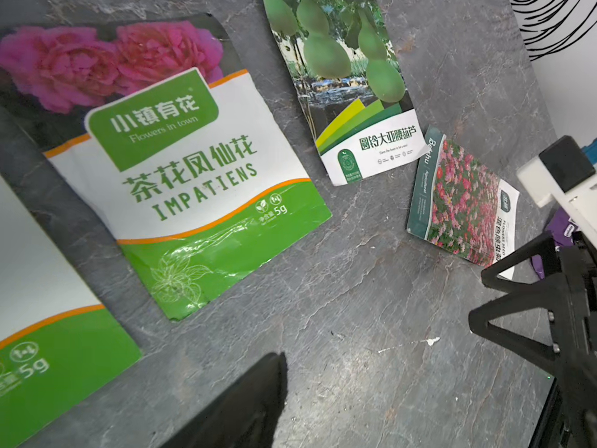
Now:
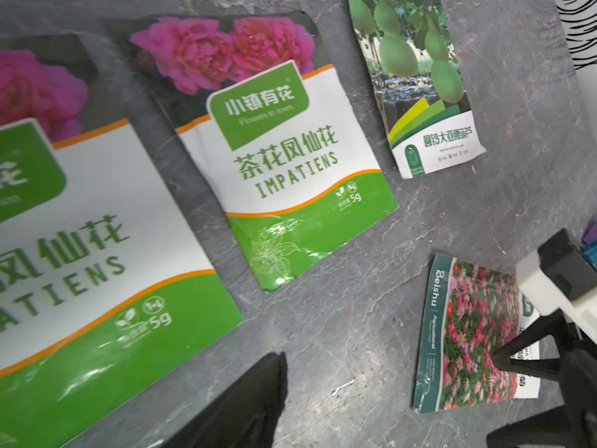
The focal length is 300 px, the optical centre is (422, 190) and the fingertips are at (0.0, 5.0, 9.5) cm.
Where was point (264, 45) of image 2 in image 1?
[158, 53]
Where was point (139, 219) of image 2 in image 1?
out of view
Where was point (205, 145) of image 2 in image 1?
[84, 168]
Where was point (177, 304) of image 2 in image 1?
[55, 348]
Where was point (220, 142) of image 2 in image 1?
[104, 163]
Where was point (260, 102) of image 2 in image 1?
[156, 116]
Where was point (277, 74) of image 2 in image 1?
[177, 83]
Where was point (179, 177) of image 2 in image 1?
[54, 206]
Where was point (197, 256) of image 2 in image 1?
[80, 292]
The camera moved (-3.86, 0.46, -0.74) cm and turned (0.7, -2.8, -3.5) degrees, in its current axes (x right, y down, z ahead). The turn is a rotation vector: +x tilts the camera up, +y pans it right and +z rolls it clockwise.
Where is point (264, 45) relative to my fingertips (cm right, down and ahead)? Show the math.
In image 1: (158, 53)
Lens distortion: small
With the camera's turn undone = (158, 53) rotated by (-0.7, 2.8, 3.5) degrees = (193, 48)
Parallax in x = 193 - 264 = -71 px
Pixels from centre = 193 - 422 = -229 px
Depth = (focal length × move right - pixels from centre × move ahead) / parallax = (300 × (-3.86) - (-229) × (-0.74)) / (-71) = (-1158 - 169.46) / (-71) = -1327.46 / (-71) = 18.7 cm
Right of the camera ≈ -9.8 cm
Down from the camera ≈ -8.5 cm
Offset = (right, down, depth) - fingertips = (-9.8, -8.5, 18.7) - (0.0, 5.0, 9.5) = (-9.8, -13.5, 9.2) cm
Between the fingers? no
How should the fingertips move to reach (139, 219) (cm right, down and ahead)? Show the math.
In image 1: out of view, so can't triangulate
Estimated depth ≈ 14.0 cm
Right of the camera ≈ -13.2 cm
Down from the camera ≈ 1.2 cm
Offset = (right, down, depth) - fingertips = (-13.2, 1.2, 14.0) - (0.0, 5.0, 9.5) = (-13.2, -3.8, 4.5) cm
Between the fingers? no
